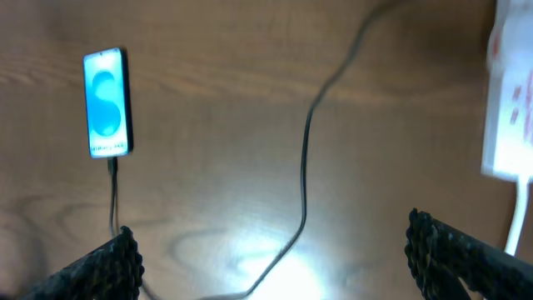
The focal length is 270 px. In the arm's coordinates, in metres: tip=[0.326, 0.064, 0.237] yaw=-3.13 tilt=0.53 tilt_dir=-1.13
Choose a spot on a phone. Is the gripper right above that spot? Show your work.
Phone: pixel (108, 108)
Where the gripper would land: (312, 187)
Gap right in the picture: about -0.300 m
Gap up in the picture: about 0.108 m
Picture right, in the arm's axes = (cos(yaw), sin(yaw)) = (cos(-3.13), sin(-3.13)) = (-1.000, -0.012)
Picture up, in the arm's axes = (-sin(yaw), cos(yaw)) = (0.012, -1.000)
Move = gap right * picture right + gap up * picture up = -0.300 * (-1.000, -0.012) + 0.108 * (0.012, -1.000) = (0.301, -0.104) m
Target = tip + move = (0.326, 0.064) + (0.301, -0.104) = (0.627, -0.040) m
Distance to move = sqrt(0.301^2 + (-0.104)^2) = 0.318 m
Lined up (within 0.02 m)? 0.318 >= 0.02, so no
